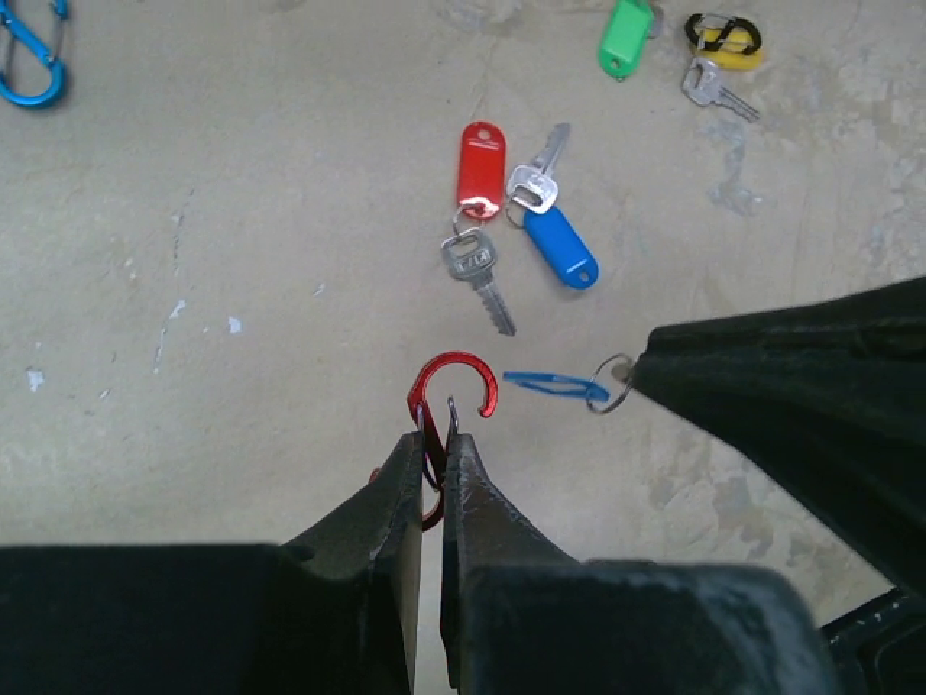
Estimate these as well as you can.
Input: Can you estimate how far the red-tagged key at (481, 181) is from the silver key at (470, 257)?
Output: Around 36 millimetres, point to point.
Input: What does the red-tagged key at (481, 181) measure across?
Output: Looks like 22 millimetres.
Input: What length does the red-tagged key at (481, 181) have?
Output: Roughly 48 millimetres.
Input: i need the depth for the silver key at (470, 257)
Output: 262 millimetres, roughly.
